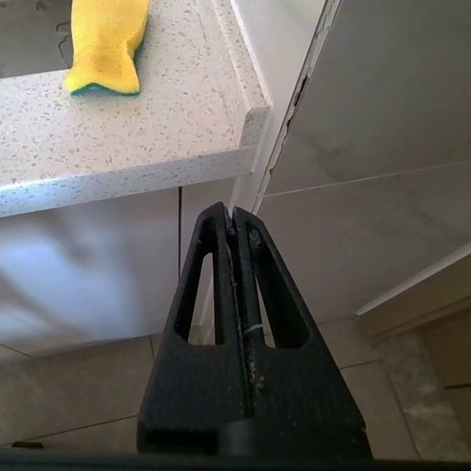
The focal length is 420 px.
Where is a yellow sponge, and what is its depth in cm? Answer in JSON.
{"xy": [107, 20], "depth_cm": 31.4}
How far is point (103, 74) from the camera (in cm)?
30.2
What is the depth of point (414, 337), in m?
1.173
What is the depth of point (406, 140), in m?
0.302
